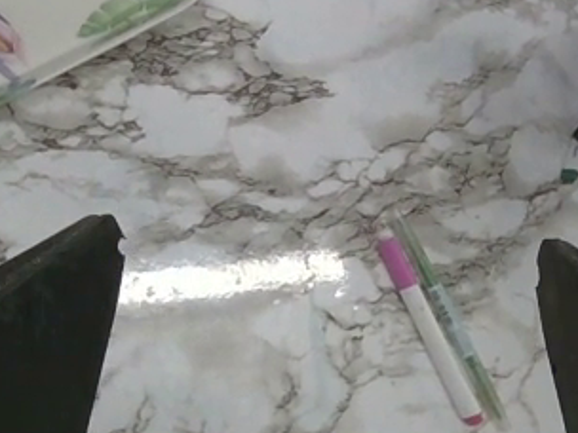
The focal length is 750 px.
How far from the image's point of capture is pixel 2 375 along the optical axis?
0.352ft

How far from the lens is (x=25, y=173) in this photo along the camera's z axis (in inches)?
14.57

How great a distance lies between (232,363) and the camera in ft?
1.300

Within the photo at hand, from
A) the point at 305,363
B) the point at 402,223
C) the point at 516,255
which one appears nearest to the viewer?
the point at 305,363

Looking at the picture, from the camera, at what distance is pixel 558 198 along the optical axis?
52.5 centimetres

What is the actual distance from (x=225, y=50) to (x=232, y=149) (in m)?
0.059

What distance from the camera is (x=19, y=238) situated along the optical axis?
1.194 feet

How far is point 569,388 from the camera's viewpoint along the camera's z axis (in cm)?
12.5

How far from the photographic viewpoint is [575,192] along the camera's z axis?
0.534 meters

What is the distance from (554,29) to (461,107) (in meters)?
0.131

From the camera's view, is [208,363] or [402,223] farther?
[402,223]

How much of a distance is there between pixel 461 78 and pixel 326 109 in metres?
0.115

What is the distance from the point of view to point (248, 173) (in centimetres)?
42.1

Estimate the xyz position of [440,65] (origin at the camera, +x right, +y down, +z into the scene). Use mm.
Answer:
(104, -104, 501)

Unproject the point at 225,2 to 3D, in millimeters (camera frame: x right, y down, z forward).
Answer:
(-37, -127, 438)

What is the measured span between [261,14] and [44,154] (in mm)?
155

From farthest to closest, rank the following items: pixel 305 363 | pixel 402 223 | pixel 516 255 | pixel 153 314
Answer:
pixel 516 255
pixel 402 223
pixel 305 363
pixel 153 314

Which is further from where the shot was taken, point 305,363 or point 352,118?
point 352,118

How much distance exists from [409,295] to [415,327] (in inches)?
0.83

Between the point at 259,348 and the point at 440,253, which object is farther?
the point at 440,253

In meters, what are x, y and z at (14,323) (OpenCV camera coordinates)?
(-0.039, 0.015, 0.111)

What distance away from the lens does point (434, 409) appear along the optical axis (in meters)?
0.444

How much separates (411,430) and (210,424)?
122mm
